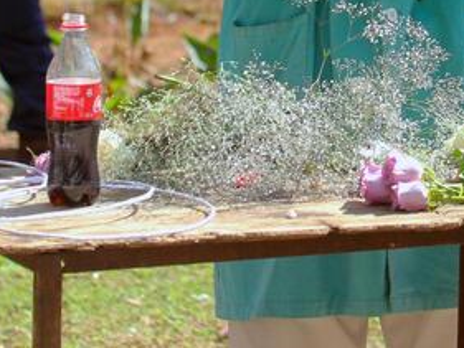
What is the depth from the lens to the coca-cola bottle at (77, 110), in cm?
574.2
